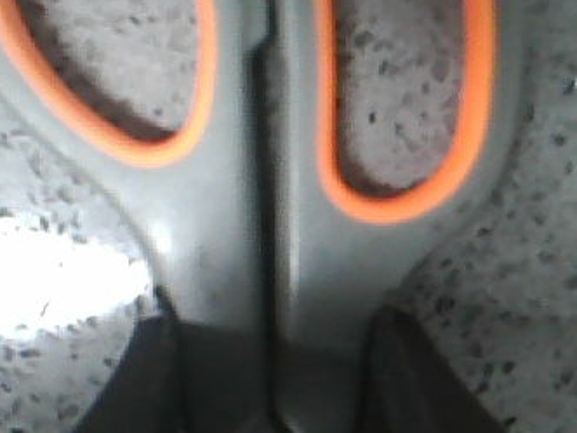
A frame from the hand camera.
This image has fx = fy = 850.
The point at (376, 56) is how far from the camera in mm? Answer in JSON.
Answer:
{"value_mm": 118}
How much distance separates the camera from the point at (301, 303) in mm? Answer in JSON.
Answer:
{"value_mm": 112}
Tell me the distance between the camera and the point at (181, 291). Measure in mm. Answer in JSON.
Answer:
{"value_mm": 111}
Using depth, how far is the point at (181, 291) from the point at (301, 303) in mm? Answer in JSON.
Answer:
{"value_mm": 16}
Find the depth of the point at (490, 360). Measure in mm. Answer in JSON.
Answer:
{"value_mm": 129}
Tell me how far into the scene the point at (167, 272) sits, measured from the camera. Measure in mm. Answer in JSON.
Answer:
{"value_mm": 111}
